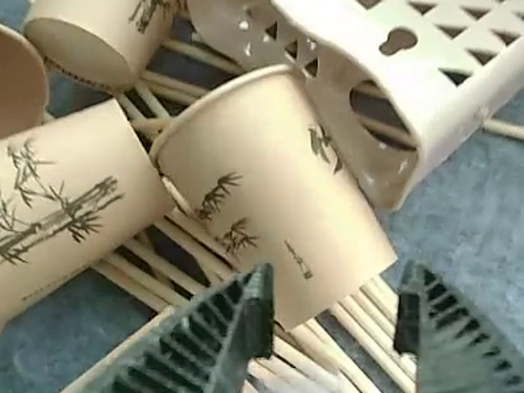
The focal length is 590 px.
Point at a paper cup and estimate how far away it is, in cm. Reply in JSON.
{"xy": [250, 161], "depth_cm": 21.2}
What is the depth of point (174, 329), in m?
0.103
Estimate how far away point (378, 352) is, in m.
0.252
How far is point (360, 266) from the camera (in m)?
0.210
